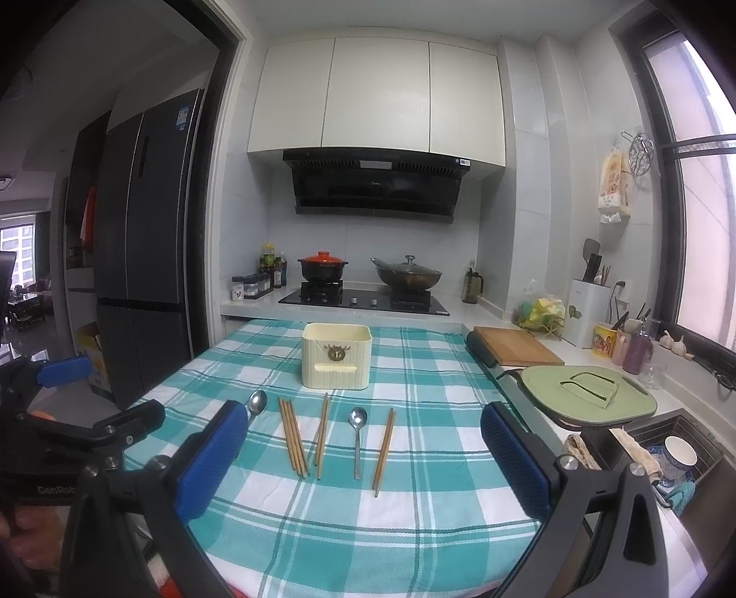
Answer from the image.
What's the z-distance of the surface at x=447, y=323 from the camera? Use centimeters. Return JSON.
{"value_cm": 106.8}
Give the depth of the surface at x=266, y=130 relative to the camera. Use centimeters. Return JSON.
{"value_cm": 108.4}
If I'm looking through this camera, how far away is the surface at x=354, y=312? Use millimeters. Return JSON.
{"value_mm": 1129}
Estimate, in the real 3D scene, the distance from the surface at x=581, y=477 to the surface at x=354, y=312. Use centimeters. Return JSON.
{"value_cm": 108.0}
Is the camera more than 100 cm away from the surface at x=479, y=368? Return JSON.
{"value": false}
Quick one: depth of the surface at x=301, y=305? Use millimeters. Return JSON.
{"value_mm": 1164}
